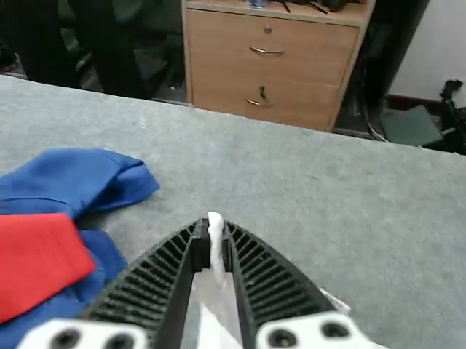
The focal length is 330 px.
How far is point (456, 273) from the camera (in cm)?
26.9
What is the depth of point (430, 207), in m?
0.32
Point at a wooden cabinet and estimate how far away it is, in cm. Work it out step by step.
Pixel: (274, 66)
Endpoints: (186, 65), (353, 65)
Size in the image = 353 − 186 = 167 px
Real size ≈ 56.1 cm
Distance = focal length × real size ÷ size in the image = 330 × 56.1 ÷ 167 = 110.9 cm
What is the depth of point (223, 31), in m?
1.08
